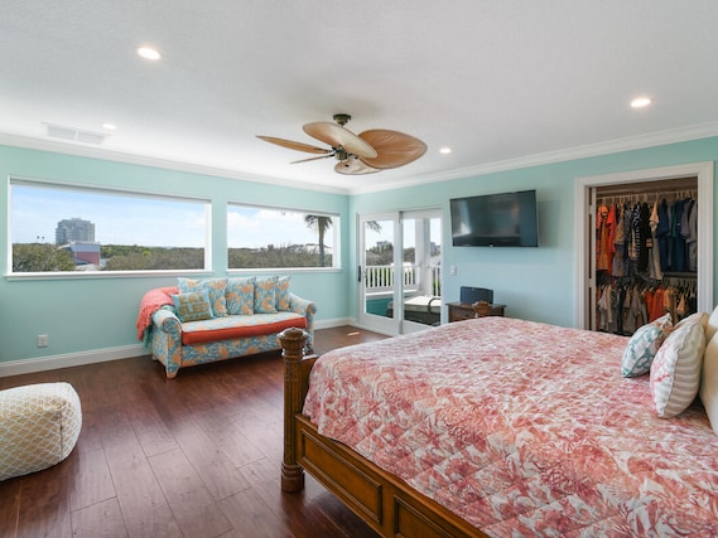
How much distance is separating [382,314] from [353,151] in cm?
383

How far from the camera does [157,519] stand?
1776 mm

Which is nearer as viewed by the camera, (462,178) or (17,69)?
(17,69)

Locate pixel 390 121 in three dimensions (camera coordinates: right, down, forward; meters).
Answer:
(0.26, -1.24, 3.15)

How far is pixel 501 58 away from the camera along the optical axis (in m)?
2.16

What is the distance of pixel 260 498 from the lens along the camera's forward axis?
1957 millimetres

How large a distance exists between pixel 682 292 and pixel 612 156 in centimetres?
184

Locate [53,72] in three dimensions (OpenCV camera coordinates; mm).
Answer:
(-1947, -1253, 2308)

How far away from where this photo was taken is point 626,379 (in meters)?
1.62

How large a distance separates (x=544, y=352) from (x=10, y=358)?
482cm

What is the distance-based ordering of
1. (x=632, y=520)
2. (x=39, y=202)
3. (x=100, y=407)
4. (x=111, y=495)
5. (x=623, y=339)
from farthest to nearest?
(x=39, y=202)
(x=100, y=407)
(x=623, y=339)
(x=111, y=495)
(x=632, y=520)

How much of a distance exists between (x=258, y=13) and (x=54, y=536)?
2595 mm

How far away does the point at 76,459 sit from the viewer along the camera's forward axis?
2.26 meters

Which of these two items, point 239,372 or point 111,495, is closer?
point 111,495

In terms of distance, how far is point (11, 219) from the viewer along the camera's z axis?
3.75m

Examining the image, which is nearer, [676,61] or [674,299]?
[676,61]

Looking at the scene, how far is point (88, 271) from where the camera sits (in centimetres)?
416

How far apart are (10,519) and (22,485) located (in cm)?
32

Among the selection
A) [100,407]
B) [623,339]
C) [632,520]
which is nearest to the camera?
[632,520]

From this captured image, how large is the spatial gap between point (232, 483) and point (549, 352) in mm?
1891

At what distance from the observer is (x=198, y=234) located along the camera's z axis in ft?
16.4

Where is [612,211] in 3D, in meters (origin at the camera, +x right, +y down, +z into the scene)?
(2.93, -0.67, 4.45)

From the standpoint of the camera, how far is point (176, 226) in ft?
15.8
